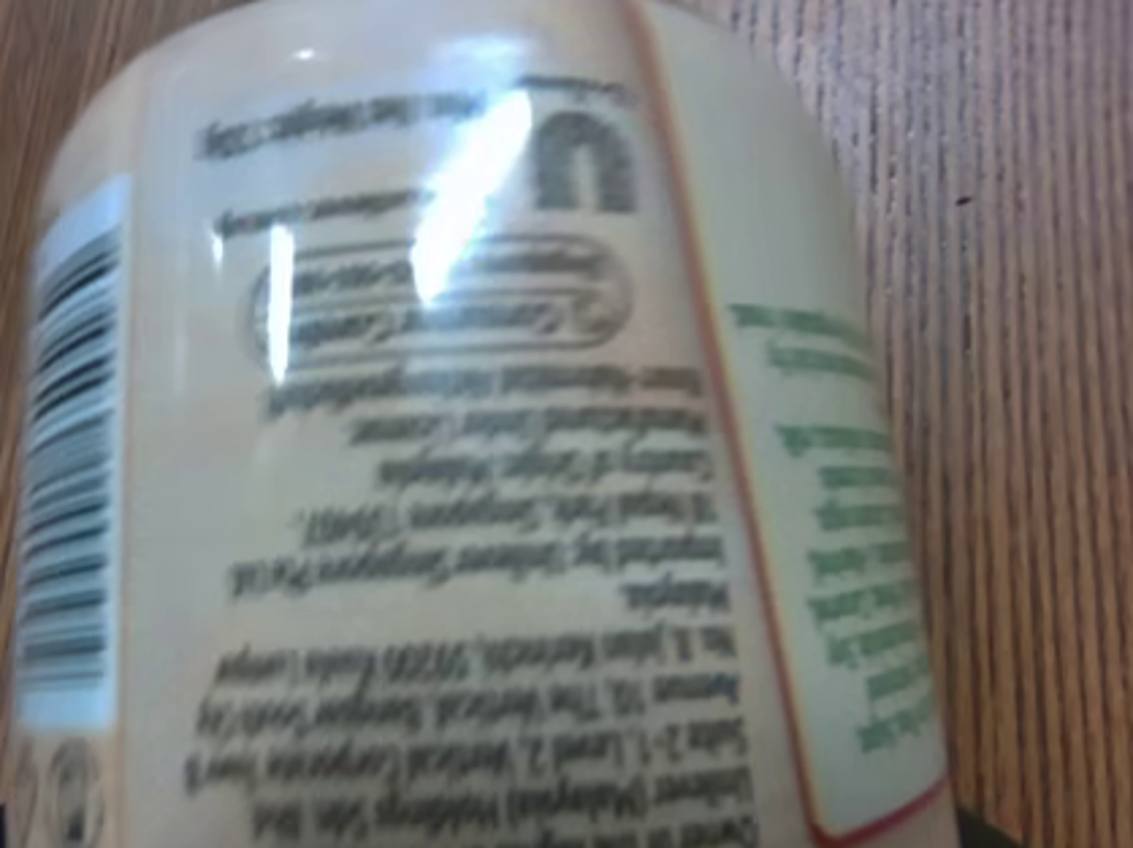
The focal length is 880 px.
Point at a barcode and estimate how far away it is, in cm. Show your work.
Pixel: (69, 621)
Endpoints: (63, 725), (74, 207)
Apparent size = √((74 − 63)² + (725 − 207)²) = 518 px
True size ≈ 3.6 cm
Distance = focal length × true size / apparent size = 880 × 3.6 / 518 = 6.1 cm
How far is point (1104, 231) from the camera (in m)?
0.109
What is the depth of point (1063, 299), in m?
0.108
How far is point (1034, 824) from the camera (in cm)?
9.6
